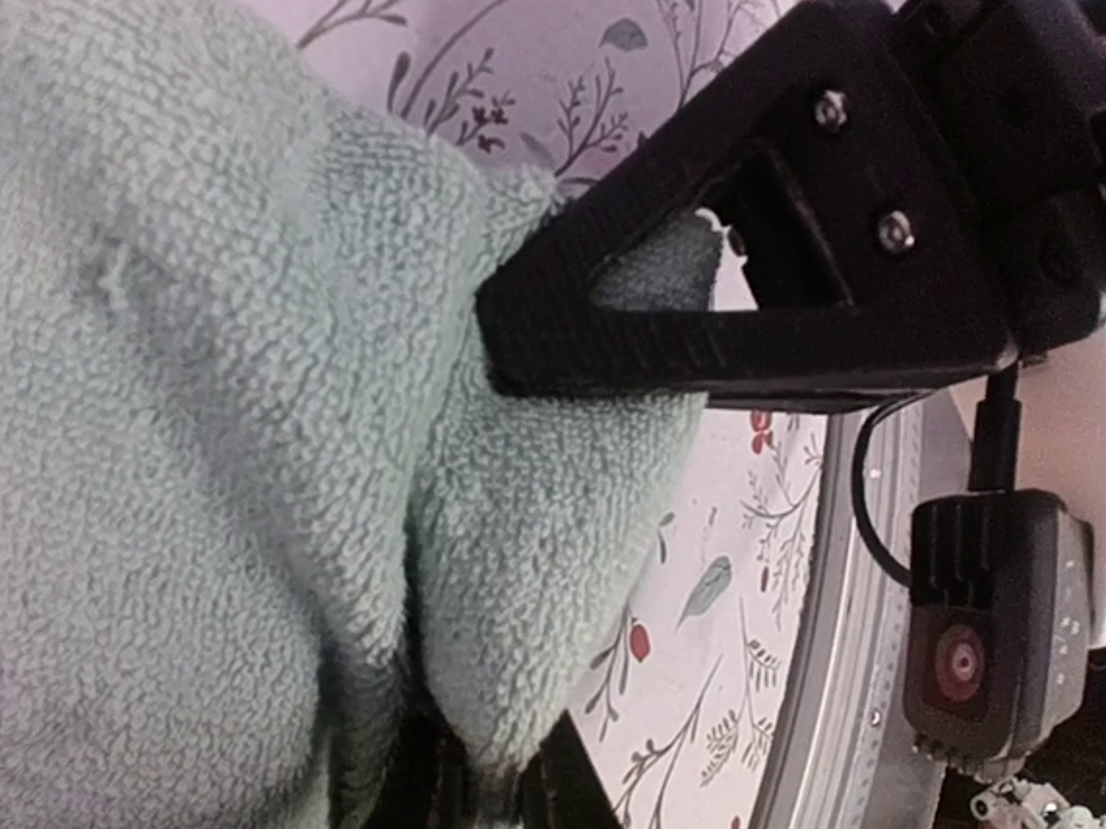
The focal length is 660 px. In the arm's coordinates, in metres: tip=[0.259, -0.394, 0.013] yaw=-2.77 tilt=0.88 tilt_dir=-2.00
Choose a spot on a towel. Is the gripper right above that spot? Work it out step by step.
Towel: pixel (192, 423)
Where the gripper would land: (454, 697)
Error right in the image ≈ -0.045 m
Error up in the image ≈ 0.043 m
Image right, in the arm's axes = (cos(yaw), sin(yaw)) = (cos(-2.77), sin(-2.77)) = (-0.932, -0.363)
Image up, in the arm's axes = (-sin(yaw), cos(yaw)) = (0.363, -0.932)
Move = error right · image right + error up · image up = -0.045 · (-0.932, -0.363) + 0.043 · (0.363, -0.932) = (0.058, -0.024) m
Target = tip + move = (0.259, -0.394) + (0.058, -0.024) = (0.317, -0.418) m
Length of the move = √(0.058² + (-0.024)²) = 0.063 m
Lined up (within 0.02 m)? 0.063 ≥ 0.02, so no
